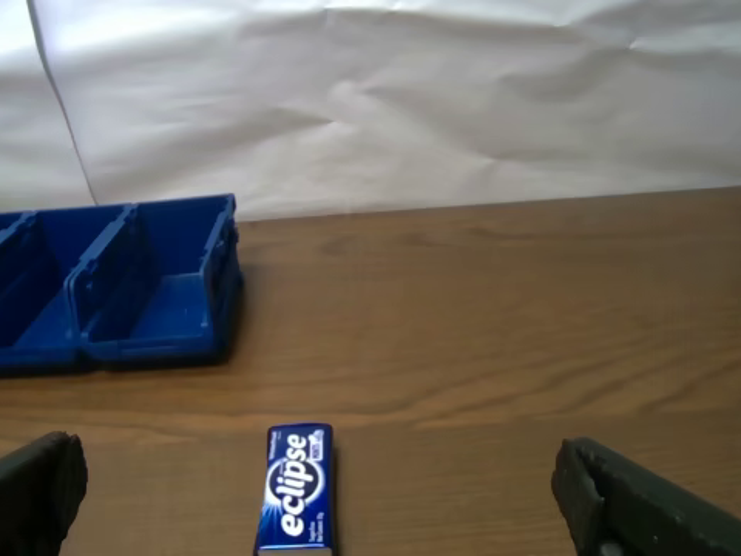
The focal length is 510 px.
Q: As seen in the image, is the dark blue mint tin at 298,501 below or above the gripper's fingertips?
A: In the image, the dark blue mint tin at 298,501 is below the gripper's fingertips.
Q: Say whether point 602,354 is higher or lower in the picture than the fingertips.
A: Point 602,354 is higher in the picture.
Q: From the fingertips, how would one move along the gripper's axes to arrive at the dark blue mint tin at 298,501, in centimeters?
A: Head 1.6 cm to the left, 14.7 cm down and 10.1 cm forward.
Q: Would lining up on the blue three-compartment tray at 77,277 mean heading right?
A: Nope.
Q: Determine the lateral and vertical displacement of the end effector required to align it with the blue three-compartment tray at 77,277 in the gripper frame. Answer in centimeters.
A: To center the blue three-compartment tray at 77,277 on the tool axis, the gripper moves 17.8 cm to the left and 9.0 cm down.
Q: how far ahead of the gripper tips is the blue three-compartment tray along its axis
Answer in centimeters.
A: Roughly 23.6 cm.
